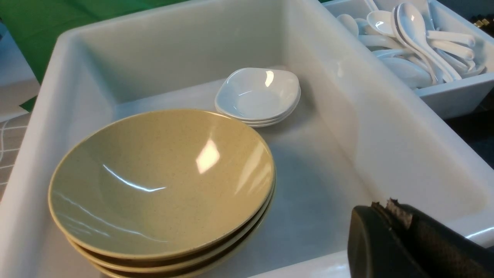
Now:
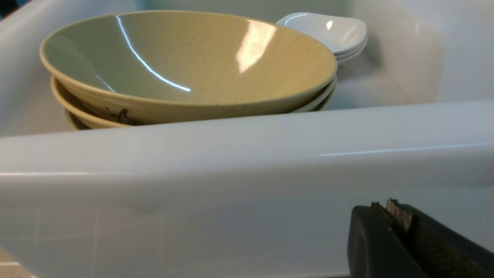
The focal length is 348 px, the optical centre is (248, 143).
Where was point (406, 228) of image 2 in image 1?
on the gripper
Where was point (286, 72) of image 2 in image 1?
[238, 162]
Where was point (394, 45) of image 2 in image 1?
[322, 96]
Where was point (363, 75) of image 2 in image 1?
[302, 123]
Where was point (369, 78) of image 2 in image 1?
[308, 127]
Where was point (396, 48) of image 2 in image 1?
[324, 99]
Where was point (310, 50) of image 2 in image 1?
[253, 144]
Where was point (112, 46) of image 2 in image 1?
[94, 175]
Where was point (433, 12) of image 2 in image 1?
[345, 83]
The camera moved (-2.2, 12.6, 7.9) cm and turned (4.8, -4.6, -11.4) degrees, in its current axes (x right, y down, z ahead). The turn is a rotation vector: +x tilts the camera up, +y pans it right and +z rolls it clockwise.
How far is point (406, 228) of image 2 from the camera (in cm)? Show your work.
In image 1: it moves with the camera, so can't triangulate
Depth by eye ≈ 10.0 cm
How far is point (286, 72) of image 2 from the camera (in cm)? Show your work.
In image 1: (238, 162)
Lens distortion: small
With the camera's turn undone = (238, 162) rotated by (-4.8, 4.6, 11.4) degrees = (259, 192)
Shift in y = 192 − 72 = 120 px
Pixels from centre = 192 − 143 = 49 px
Depth = (focal length × move down − pixels from centre × move ahead) ÷ shift = (348 × 12.6 − 49 × 7.9) ÷ 120 = (4384.8 − 387.1) ÷ 120 = 3997.7 ÷ 120 = 33.3 cm
